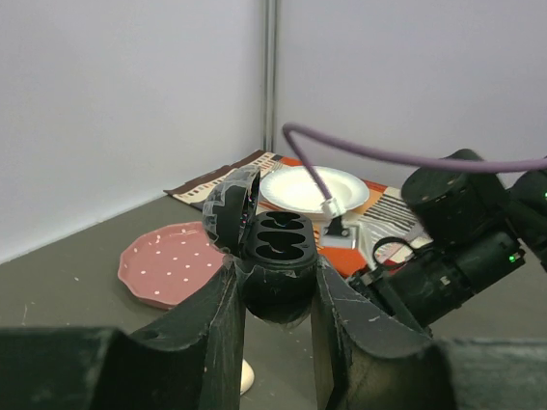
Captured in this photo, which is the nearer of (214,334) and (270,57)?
(214,334)

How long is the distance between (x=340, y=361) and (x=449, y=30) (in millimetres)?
755

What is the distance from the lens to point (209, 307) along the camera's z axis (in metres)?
0.093

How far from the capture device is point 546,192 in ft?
0.971

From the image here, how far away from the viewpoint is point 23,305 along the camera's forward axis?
492 mm

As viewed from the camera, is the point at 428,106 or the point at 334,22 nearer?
the point at 428,106

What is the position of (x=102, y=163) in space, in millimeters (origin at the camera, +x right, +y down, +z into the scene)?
(-307, -74, 678)

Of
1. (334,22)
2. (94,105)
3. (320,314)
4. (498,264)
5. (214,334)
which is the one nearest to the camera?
(214,334)

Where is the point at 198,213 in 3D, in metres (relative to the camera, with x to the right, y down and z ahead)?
(-0.142, 0.017, 0.715)

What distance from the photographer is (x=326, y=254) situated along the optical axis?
1.981ft

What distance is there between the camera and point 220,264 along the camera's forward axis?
56.5cm

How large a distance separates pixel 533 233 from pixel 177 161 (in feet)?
2.210

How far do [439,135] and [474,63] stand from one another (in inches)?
5.49

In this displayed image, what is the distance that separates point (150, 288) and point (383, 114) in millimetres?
579

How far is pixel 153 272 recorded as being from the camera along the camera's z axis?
54.4cm

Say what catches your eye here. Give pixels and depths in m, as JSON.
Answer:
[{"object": "pink dotted disc", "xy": [170, 263], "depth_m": 0.564}, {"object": "black charging case", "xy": [279, 242], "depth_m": 0.130}]

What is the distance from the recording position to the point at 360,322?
82mm

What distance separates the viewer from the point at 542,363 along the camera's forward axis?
0.031 meters
